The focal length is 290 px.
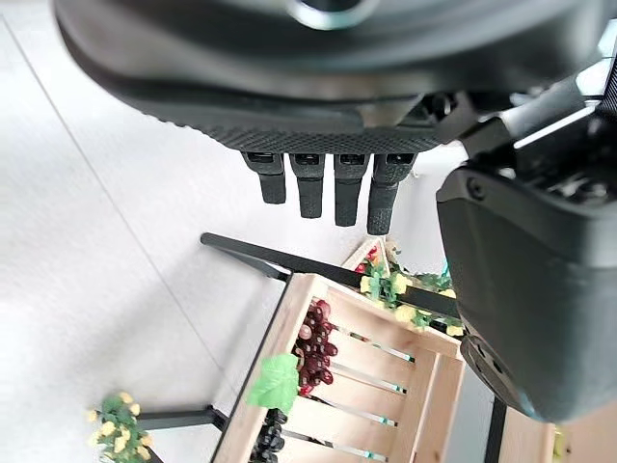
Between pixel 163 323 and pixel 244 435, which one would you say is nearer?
pixel 244 435

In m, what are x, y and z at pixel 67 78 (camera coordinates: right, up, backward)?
(-0.426, 0.268, -0.480)

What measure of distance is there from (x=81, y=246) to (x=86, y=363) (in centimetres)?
23.2

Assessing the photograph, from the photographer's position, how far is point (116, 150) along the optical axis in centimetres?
55.3

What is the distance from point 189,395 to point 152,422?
119 millimetres

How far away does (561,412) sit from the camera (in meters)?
0.068

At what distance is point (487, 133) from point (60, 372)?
2.483ft

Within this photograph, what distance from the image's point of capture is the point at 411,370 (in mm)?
652

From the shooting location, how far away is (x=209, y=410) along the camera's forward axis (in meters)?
0.804

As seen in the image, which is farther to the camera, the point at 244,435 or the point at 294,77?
the point at 244,435

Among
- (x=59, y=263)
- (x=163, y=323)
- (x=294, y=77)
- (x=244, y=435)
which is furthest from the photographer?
(x=163, y=323)

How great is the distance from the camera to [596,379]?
0.060 metres

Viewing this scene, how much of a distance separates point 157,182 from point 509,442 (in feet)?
2.380

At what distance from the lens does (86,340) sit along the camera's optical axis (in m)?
0.563

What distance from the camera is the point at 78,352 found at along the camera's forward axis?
1.821ft

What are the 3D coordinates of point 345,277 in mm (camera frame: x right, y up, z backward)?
(37, -63, -499)

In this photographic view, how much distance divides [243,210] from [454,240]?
793mm

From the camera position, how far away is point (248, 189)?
2.701ft

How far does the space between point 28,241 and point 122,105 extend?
287 mm

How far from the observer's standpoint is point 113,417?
0.544m

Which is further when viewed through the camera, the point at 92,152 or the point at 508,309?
the point at 92,152

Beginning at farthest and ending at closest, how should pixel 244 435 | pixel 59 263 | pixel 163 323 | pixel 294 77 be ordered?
pixel 163 323 > pixel 59 263 > pixel 244 435 > pixel 294 77

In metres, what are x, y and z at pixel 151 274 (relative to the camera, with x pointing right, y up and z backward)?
(-0.381, -0.075, -0.644)
